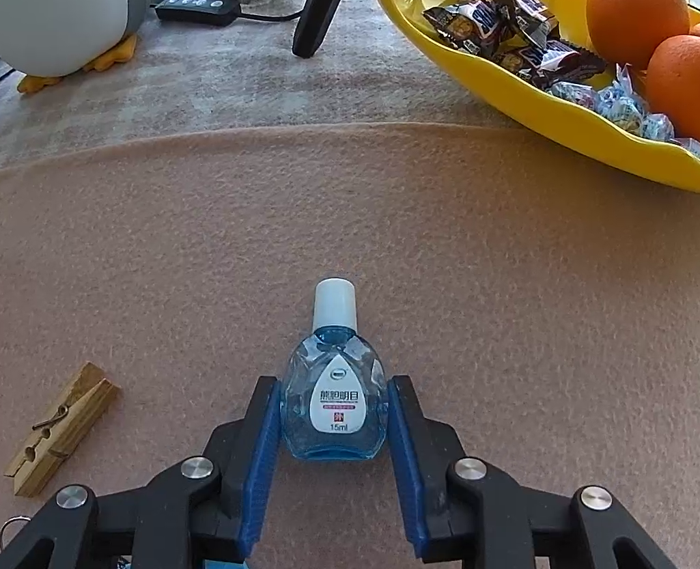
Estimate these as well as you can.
Q: Determine whether the wooden clothespin is positioned at a distance of less than 30cm from the camera. (yes/no)
A: yes
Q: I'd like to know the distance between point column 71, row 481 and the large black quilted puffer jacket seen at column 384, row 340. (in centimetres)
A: no large black quilted puffer jacket in view
Q: Tell me the distance between the camera and point column 412, row 188. (in centimetres)
A: 16.5cm
Q: I want to know how far the yellow dish seen at column 570, row 106 is from the camera. (in centimetres)
A: 11.3cm
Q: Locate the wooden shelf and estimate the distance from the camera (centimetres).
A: no wooden shelf visible
Q: Between the blue eye-drop bottle and point column 498, row 538, which is further from where the shot was taken?
A: the blue eye-drop bottle
